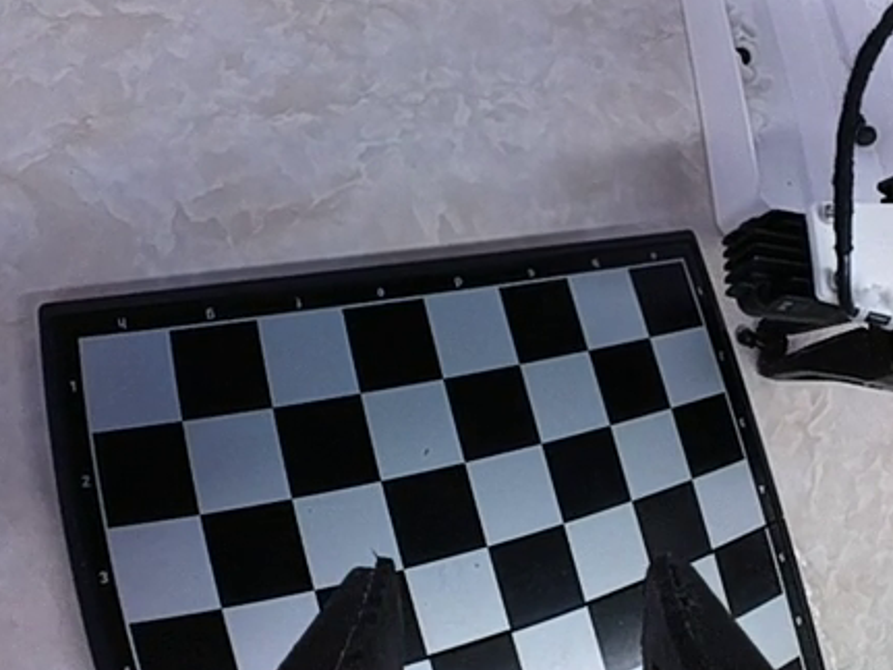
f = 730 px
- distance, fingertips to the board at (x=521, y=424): 175 mm.
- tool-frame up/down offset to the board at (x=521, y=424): Down 95 mm.
